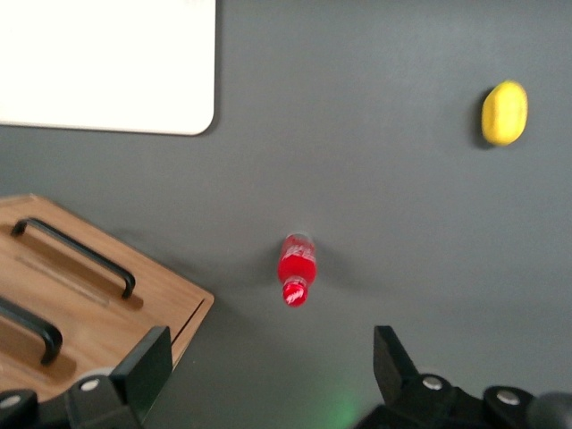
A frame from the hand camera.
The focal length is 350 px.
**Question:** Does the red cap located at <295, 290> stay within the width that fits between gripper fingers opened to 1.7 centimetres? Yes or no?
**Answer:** No

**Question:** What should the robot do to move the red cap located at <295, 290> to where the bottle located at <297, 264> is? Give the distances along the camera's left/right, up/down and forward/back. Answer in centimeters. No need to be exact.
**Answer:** Right by 0 centimetres, then up by 2 centimetres, then forward by 5 centimetres

